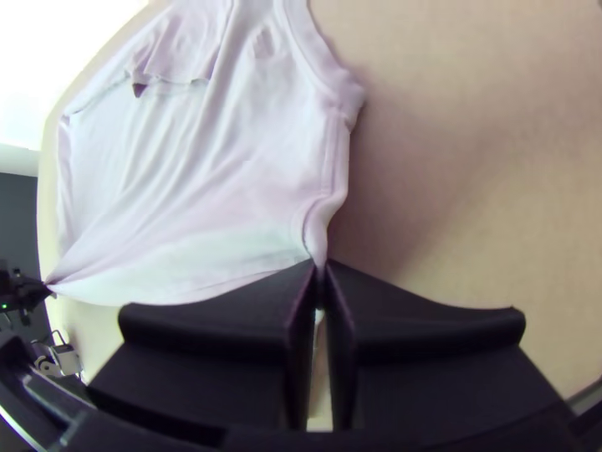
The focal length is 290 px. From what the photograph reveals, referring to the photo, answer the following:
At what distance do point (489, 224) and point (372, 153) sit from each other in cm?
8.9

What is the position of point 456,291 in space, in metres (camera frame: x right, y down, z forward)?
(0.096, 0.044, 0.158)

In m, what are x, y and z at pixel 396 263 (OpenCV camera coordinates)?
(0.060, 0.025, 0.175)

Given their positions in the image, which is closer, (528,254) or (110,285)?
(528,254)

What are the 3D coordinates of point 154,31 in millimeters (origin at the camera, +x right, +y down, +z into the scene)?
(-219, -268, 301)

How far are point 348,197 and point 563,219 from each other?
0.148 m

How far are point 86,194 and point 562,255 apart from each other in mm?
581

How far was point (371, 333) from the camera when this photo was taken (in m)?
0.039

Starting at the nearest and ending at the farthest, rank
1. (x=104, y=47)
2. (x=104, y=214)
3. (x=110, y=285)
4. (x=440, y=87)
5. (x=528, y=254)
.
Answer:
(x=528, y=254), (x=440, y=87), (x=110, y=285), (x=104, y=214), (x=104, y=47)

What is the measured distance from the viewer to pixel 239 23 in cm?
22.3

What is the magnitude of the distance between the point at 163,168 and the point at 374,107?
8.39 inches

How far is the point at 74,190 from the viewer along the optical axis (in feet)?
1.341

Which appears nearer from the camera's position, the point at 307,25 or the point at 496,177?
the point at 496,177

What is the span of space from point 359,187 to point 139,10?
508 millimetres

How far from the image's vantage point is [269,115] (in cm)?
20.7

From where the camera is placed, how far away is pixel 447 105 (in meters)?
0.155

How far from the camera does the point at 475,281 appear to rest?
152mm

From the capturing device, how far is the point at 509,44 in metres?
0.129

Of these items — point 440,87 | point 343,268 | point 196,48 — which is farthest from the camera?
point 196,48

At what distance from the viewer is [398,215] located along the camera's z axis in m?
0.174

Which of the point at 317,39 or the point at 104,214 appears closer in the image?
the point at 317,39

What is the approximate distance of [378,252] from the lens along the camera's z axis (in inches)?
7.09

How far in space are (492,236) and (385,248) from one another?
0.228 feet
